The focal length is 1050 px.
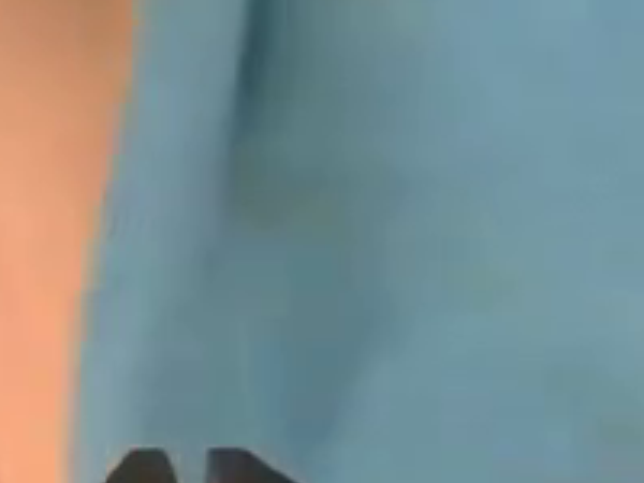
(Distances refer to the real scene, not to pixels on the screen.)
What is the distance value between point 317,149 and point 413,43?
0.95 inches

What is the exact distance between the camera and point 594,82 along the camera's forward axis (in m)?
0.179

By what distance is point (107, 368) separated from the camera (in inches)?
7.85

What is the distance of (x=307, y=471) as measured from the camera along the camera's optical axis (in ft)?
0.594

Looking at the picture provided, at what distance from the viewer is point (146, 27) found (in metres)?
0.211

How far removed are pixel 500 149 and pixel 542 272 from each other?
0.021 m

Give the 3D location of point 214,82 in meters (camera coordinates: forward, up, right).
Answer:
(0.203, 0.030, -0.021)

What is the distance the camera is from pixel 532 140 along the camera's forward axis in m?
0.180

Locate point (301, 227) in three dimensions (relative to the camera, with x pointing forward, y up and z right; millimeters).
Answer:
(192, 3, -4)

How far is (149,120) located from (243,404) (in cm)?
5.9

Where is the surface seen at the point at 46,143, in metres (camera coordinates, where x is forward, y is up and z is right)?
(0.216, 0.021, -0.058)

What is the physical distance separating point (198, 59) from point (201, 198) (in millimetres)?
27

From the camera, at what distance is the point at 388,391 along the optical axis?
0.588 ft

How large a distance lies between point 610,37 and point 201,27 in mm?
73

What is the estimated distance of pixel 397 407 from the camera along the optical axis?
0.584ft

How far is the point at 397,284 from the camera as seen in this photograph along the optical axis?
0.182 m

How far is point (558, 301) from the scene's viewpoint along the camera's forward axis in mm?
173
